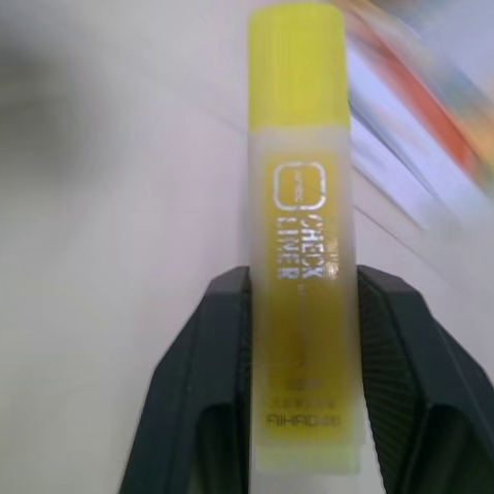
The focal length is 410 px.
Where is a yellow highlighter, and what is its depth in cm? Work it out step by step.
Position in the image: (301, 238)
Edges: (251, 239), (352, 238)
Size in the image = √((352 − 251)² + (239 − 238)²) = 101 px
Actual size ≈ 2.2 cm
Depth = focal length × actual size ÷ size in the image = 410 × 2.2 ÷ 101 = 8.9 cm
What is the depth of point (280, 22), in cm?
9.7
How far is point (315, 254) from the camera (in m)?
0.088
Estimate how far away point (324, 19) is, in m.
0.097
